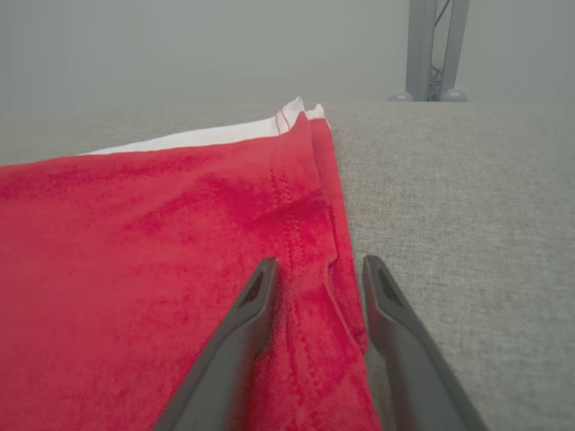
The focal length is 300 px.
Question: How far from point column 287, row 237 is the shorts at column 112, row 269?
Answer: 6.7 cm.

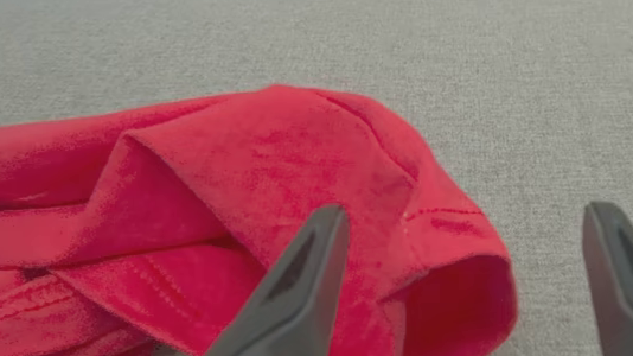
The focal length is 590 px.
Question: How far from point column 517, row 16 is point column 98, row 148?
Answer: 23.2 cm.

